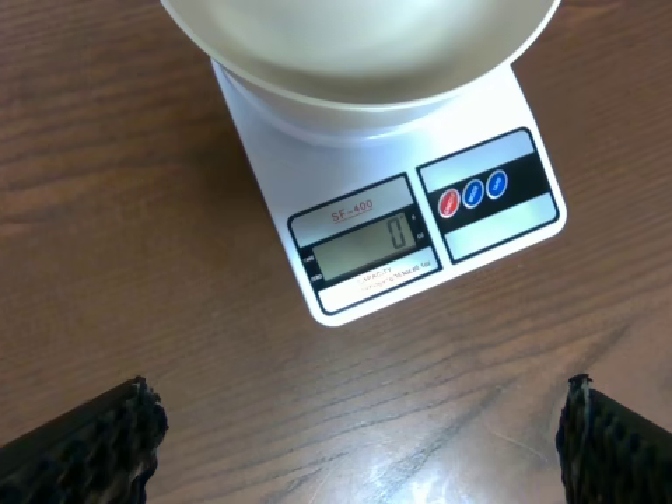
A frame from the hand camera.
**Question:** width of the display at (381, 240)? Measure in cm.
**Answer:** Around 2 cm, I'd say.

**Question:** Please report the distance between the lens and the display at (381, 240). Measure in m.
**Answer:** 0.24 m from the camera.

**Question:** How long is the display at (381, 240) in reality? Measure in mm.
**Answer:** Approximately 51 mm.

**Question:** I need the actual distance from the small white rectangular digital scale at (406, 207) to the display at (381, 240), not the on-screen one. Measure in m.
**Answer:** ~0.02 m

